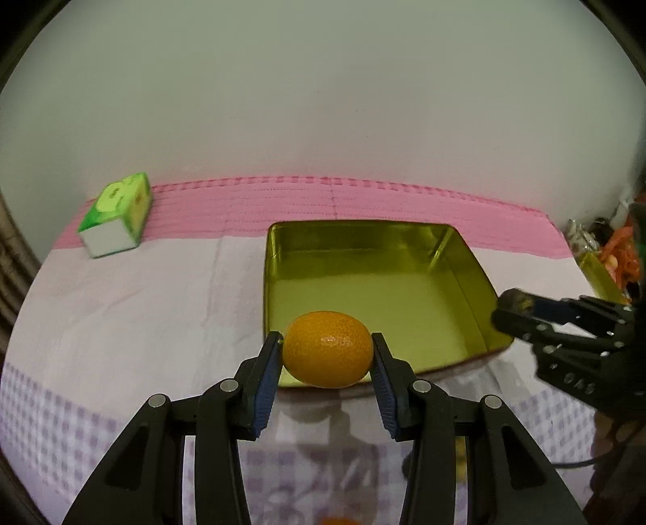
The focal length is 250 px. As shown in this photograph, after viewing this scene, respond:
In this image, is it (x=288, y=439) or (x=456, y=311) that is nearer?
(x=288, y=439)

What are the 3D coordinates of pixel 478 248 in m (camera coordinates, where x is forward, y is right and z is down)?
(0.351, 0.254, -0.040)

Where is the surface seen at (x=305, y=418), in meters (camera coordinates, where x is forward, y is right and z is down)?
(0.183, -0.016, 0.122)

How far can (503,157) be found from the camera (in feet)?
1.27

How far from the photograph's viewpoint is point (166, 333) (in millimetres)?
215

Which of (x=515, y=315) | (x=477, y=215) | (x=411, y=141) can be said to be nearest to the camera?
(x=515, y=315)

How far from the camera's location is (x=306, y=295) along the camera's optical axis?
0.872 ft

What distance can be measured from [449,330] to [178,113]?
51.4cm

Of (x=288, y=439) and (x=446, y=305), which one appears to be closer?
(x=288, y=439)

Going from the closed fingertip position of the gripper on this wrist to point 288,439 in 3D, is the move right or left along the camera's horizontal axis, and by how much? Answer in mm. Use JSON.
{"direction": "left", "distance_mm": 29}

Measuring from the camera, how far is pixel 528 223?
1.418 feet

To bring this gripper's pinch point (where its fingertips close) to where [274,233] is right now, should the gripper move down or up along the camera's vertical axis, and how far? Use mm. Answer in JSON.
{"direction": "up", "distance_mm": 78}

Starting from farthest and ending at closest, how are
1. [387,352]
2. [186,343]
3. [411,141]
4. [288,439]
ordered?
1. [411,141]
2. [186,343]
3. [288,439]
4. [387,352]

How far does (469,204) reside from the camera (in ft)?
1.41

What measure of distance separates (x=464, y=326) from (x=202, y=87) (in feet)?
1.66

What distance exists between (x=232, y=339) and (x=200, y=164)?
0.33 meters

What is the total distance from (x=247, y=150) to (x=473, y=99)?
0.42 metres

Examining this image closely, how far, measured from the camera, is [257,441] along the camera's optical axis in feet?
0.54

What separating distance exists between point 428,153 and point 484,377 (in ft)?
1.26

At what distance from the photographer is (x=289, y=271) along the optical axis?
28.6 cm

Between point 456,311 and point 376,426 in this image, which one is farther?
point 456,311

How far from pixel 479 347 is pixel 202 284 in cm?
32.5

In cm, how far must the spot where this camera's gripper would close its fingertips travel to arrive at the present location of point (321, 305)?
12.9

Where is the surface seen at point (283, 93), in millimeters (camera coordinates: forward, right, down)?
(308, -63, -279)

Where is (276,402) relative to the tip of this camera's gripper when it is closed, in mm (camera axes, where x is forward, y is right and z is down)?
(59, -40, 76)

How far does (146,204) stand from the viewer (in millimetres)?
328

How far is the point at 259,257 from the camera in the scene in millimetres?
295
